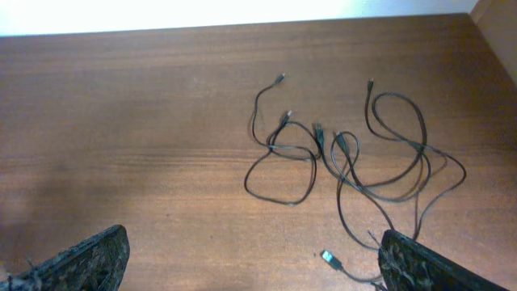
offset from gripper axis to the connector at (334, 263)	Right 122 millimetres and down 268 millimetres
measured depth of the connector at (334, 263)	410 millimetres
